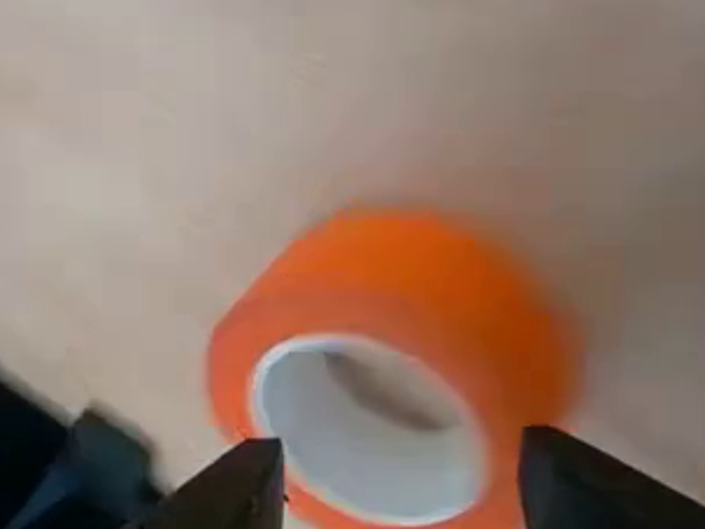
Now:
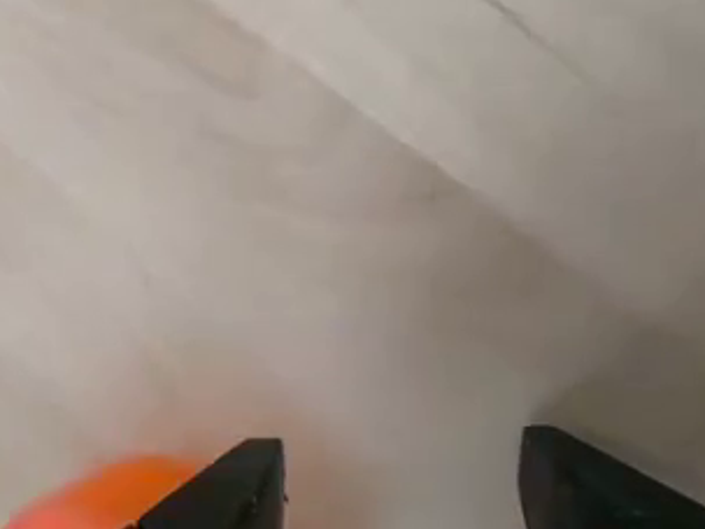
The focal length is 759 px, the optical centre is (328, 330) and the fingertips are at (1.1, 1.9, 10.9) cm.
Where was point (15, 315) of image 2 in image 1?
[95, 178]
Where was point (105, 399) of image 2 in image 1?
[202, 247]
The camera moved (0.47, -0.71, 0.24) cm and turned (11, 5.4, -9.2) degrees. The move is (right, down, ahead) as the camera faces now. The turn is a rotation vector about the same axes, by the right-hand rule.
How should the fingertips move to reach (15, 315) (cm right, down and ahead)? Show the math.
In image 1: (95, 178)
Lens distortion: small
With the camera's turn undone = (95, 178) rotated by (-11, -5.4, 9.2) degrees = (37, 282)
Parallax in y = 282 - 315 = -33 px
Pixels from centre = 282 - 330 = -48 px
Depth = (focal length · move down - pixels from centre · move ahead) / parallax = (759 · (-0.71) - (-48) · 0.24) / (-33) = (-538.89 - (-11.52)) / (-33) = -527.37 / (-33) = 16.0 cm
Right of the camera = (x - centre x) · depth / focal length = (15 - 328) · 16.0 / 759 = -6.6 cm
Down from the camera = (y - centre y) · depth / focal length = (315 - 330) · 16.0 / 759 = -0.3 cm
From the fingertips = (right, down, depth) - fingertips = (-6.6, -0.3, 16.0) - (1.1, 1.9, 10.9) = (-7.7, -2.2, 5.1) cm
Between the fingers? no
